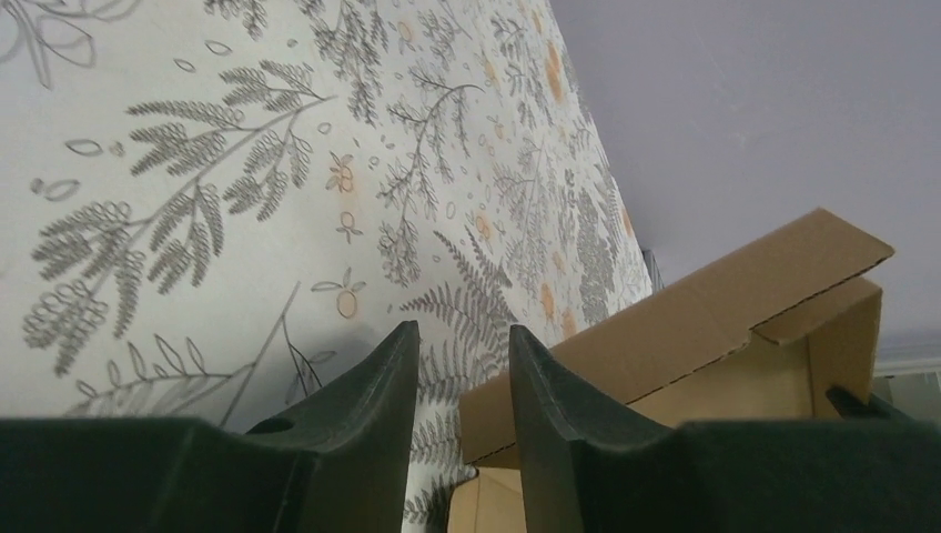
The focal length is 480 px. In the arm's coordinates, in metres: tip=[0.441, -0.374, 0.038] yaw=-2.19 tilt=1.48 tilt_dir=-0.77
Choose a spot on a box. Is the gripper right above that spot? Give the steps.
Box: pixel (736, 344)
Going straight down, the gripper lands at: (397, 347)
Gap right in the image ≈ 0.034 m
Gap up in the image ≈ -0.008 m
Image right, in the arm's axes = (cos(yaw), sin(yaw)) = (cos(-2.19), sin(-2.19)) = (-0.580, -0.814)
Image up, in the arm's axes = (-sin(yaw), cos(yaw)) = (0.814, -0.580)
Move = gap right × image right + gap up × image up = 0.034 × (-0.580, -0.814) + (-0.008) × (0.814, -0.580) = (-0.026, -0.023) m
New position = tip + move = (0.441, -0.374) + (-0.026, -0.023) = (0.415, -0.397) m
Distance to move = √((-0.026)² + (-0.023)²) = 0.035 m
Lined up (within 0.02 m)? 0.035 ≥ 0.02, so no
